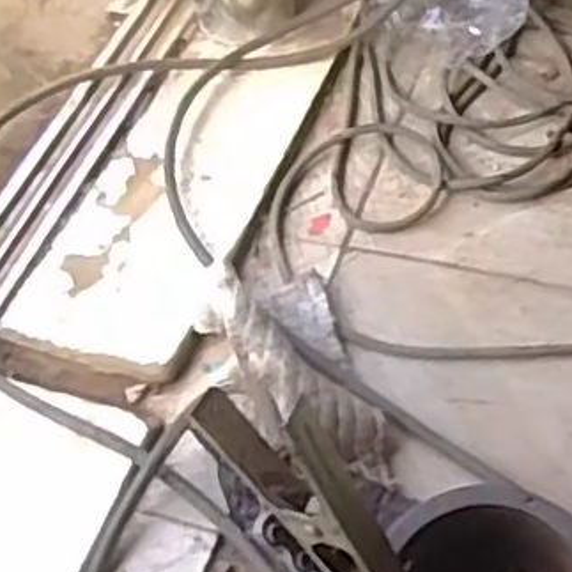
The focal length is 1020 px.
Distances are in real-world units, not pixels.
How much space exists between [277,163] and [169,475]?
0.360 m

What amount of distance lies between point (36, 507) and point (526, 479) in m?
0.404

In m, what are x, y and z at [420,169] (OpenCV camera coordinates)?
(0.138, -0.120, 1.037)

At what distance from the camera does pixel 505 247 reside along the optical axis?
38.24 inches

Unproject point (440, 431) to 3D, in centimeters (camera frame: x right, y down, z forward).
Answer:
(13.1, 12.3, 87.3)

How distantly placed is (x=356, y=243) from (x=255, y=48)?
0.304m

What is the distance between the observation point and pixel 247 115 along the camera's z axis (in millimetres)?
1123

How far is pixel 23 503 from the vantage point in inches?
34.99

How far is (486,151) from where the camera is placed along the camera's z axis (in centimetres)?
103.3

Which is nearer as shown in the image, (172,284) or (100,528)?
(100,528)

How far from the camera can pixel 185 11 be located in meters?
1.219

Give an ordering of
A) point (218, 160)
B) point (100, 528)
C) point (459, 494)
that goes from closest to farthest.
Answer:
point (459, 494)
point (100, 528)
point (218, 160)

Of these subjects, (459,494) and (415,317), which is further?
(415,317)

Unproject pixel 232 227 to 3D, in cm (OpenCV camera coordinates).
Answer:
(-5.3, -5.9, 103.7)

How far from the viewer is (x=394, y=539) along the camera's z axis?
0.615m

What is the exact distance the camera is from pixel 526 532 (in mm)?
668

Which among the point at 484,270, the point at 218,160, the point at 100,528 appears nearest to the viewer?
the point at 100,528

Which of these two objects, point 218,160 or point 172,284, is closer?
point 172,284

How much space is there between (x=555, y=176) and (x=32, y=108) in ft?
1.909

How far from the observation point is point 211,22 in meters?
1.192

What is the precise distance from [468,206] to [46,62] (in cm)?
52.6

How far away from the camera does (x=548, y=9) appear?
114.4 cm

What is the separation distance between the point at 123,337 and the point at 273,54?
391 mm
